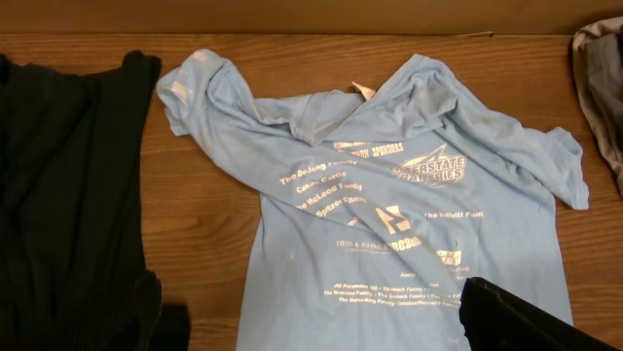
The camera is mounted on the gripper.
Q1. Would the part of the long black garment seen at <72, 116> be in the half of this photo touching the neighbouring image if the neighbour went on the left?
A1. Yes

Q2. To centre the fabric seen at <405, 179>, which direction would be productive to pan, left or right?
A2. Right

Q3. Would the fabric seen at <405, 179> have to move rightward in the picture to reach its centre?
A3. No

